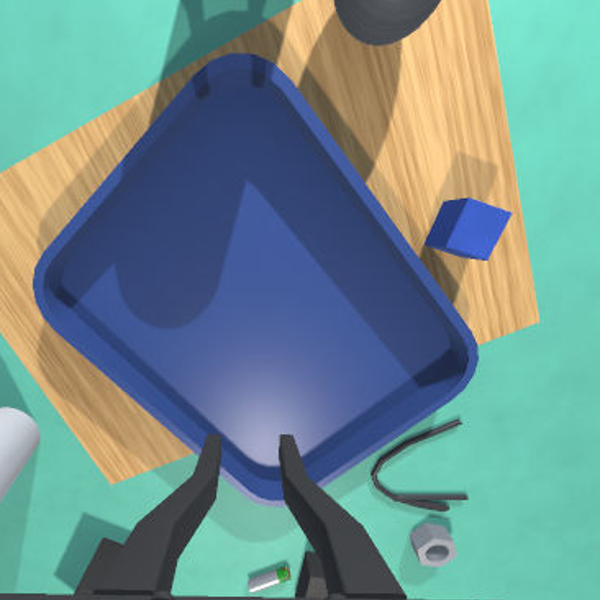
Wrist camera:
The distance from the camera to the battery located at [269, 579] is 342 millimetres.
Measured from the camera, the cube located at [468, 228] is 271 millimetres away.
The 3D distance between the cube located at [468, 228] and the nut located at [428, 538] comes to 312 millimetres.
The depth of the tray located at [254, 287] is 286 millimetres.
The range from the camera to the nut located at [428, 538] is 351 millimetres.
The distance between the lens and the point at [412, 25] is 234 millimetres.
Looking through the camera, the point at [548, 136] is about 303 millimetres away.
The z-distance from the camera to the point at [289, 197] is 277 millimetres.
